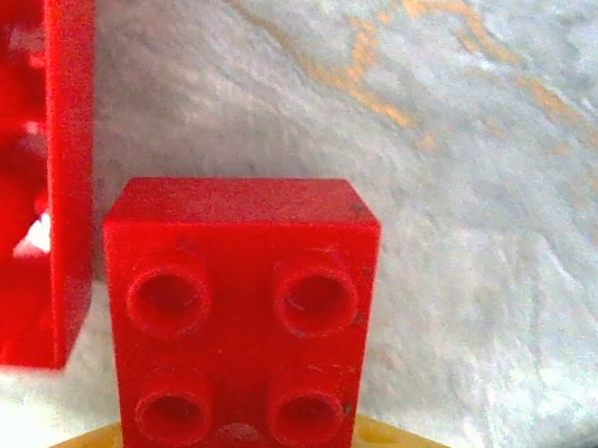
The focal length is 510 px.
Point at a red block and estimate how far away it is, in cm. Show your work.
Position in the image: (242, 276)
Edges: (117, 369), (360, 369)
Apparent size = 360 - 117 = 243 px
Actual size ~ 3.1 cm
Distance from the camera = focal length * actual size / apparent size = 510 * 3.1 / 243 = 6.5 cm
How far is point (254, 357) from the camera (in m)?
0.064
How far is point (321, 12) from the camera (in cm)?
7.3
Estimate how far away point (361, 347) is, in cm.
6.3
